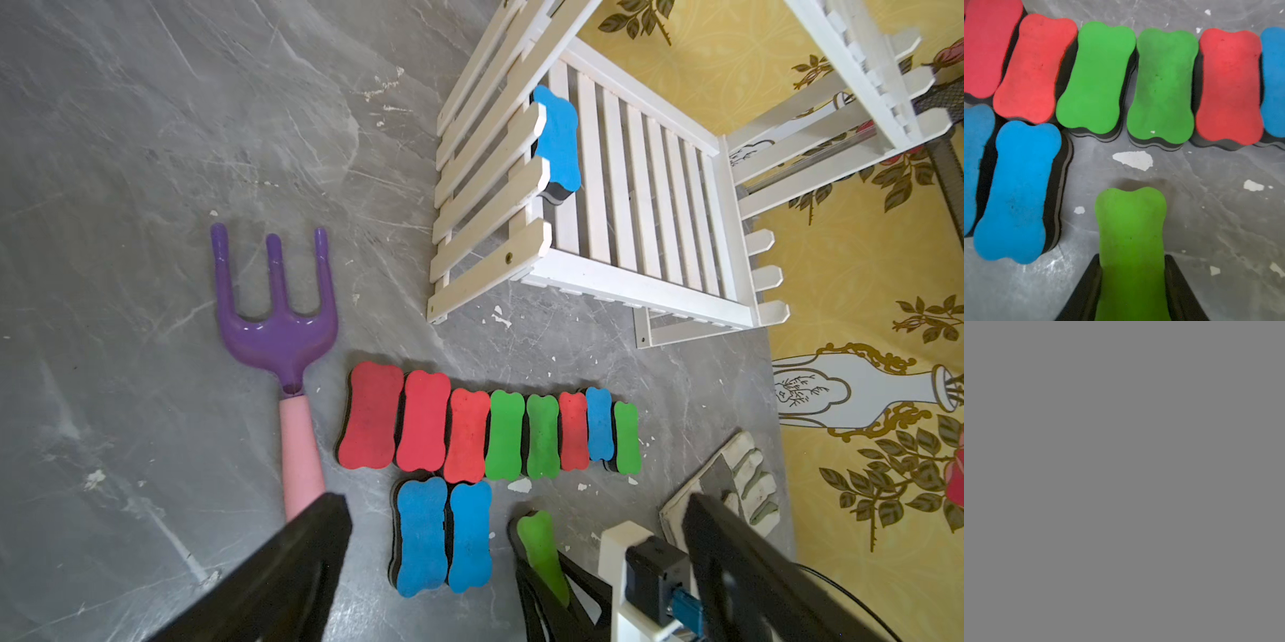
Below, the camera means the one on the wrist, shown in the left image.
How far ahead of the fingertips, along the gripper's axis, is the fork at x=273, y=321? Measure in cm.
Something like 16.2 centimeters.
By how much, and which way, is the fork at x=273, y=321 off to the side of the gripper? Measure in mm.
It comes to 168 millimeters left.
